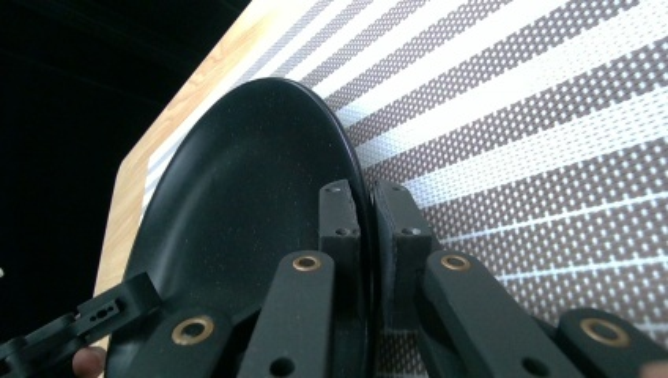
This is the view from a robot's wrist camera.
Between point (270,107) and point (438,128), what's closest to the camera? Tell me briefly. -> Point (438,128) sits closer.
Between point (85,148) and point (235,25), what's closest to the camera? Tell me briefly. -> Point (235,25) sits closer.
Between point (612,175) and point (240,43), what's closest to the camera? Tell me briefly. -> Point (612,175) sits closer.
